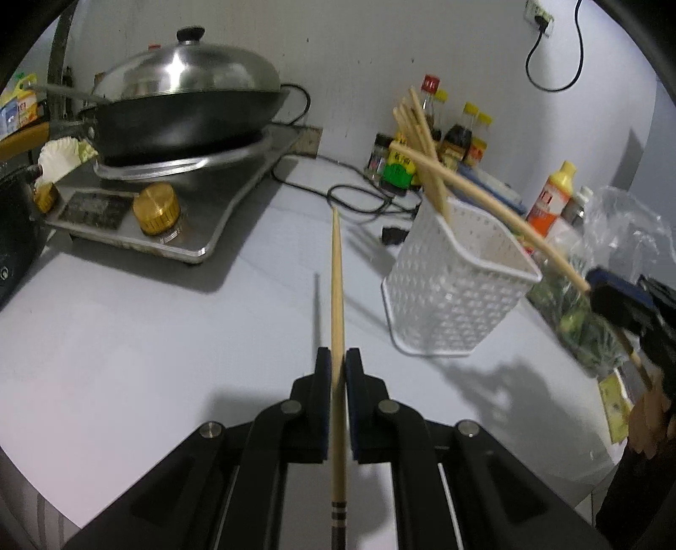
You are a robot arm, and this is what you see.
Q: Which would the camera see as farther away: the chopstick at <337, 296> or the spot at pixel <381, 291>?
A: spot at pixel <381, 291>
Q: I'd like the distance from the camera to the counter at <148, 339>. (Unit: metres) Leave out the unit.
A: 0.178
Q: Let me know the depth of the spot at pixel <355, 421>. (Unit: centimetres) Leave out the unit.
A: 7.4
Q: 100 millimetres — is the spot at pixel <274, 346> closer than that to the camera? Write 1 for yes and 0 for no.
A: 0
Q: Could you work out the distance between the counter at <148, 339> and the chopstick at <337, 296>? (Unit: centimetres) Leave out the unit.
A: 16.8
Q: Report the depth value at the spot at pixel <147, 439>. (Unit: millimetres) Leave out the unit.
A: 124
